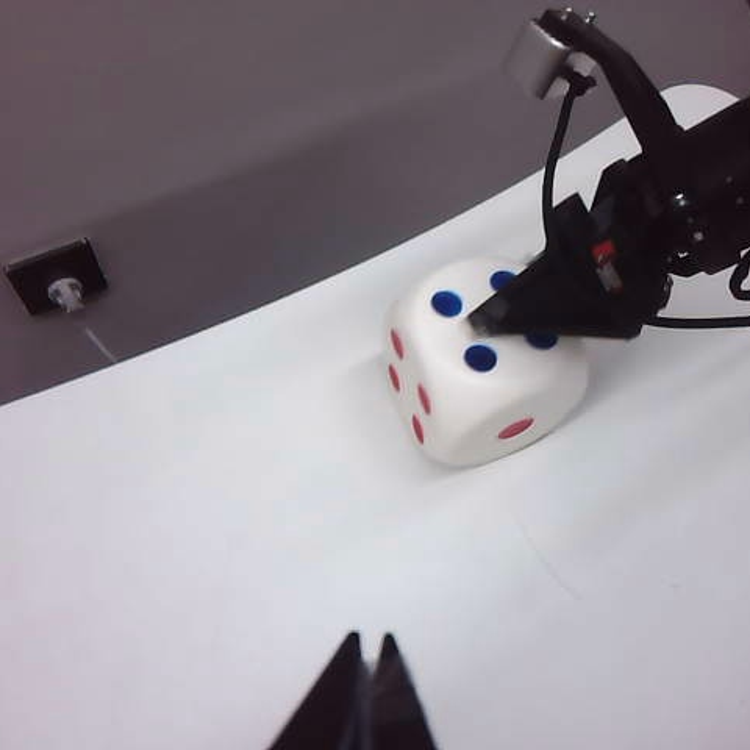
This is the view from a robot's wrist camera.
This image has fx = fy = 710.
1. Relative to my fingertips, how far to the side is the dice at pixel x=478, y=382? Round it.
1 inch right.
2. How far forward, along the gripper's axis, is the dice at pixel x=478, y=382 from the tips of the jaws? Round it.
9 inches.
